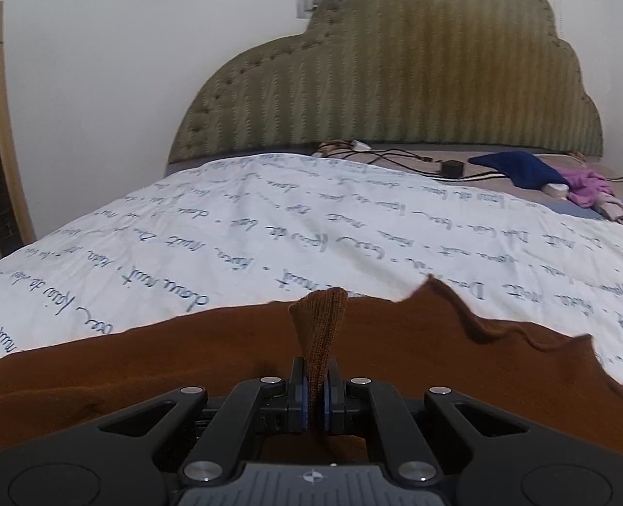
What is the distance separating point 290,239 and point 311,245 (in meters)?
0.024

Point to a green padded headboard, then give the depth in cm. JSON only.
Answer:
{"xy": [413, 89], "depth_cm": 111.5}

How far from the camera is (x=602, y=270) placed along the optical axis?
1.142 ft

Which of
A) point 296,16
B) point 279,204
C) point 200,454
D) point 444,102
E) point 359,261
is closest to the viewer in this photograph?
point 200,454

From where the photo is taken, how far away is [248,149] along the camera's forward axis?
1.024 metres

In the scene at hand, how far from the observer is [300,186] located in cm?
52.3

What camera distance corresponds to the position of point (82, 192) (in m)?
0.920

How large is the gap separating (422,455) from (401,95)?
122.4 cm

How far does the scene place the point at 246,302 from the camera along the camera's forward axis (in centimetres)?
29.8

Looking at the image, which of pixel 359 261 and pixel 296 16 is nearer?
pixel 359 261

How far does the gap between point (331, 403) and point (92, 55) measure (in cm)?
109.0

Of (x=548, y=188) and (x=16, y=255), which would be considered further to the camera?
(x=548, y=188)

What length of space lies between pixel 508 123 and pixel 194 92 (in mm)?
1226

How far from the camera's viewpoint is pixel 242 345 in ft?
0.804

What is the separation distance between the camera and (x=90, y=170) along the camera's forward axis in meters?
0.906

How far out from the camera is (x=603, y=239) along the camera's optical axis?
0.416 m

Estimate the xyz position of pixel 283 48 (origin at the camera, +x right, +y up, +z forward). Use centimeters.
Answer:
(-8.0, 59.2, 93.6)

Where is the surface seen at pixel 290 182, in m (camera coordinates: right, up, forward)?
(-0.031, 0.104, 0.532)
